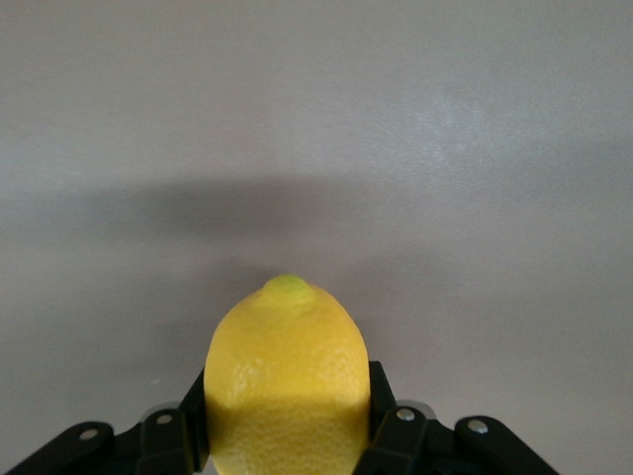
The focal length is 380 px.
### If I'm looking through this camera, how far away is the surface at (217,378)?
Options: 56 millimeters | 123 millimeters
123 millimeters

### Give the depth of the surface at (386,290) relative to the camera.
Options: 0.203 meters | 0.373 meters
0.203 meters

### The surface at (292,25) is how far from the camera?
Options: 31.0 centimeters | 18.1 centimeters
18.1 centimeters

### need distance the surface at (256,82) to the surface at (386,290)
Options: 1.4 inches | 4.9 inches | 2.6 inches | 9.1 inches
4.9 inches

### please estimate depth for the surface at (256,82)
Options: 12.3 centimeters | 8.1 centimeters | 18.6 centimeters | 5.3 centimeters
18.6 centimeters

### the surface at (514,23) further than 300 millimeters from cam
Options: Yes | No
No

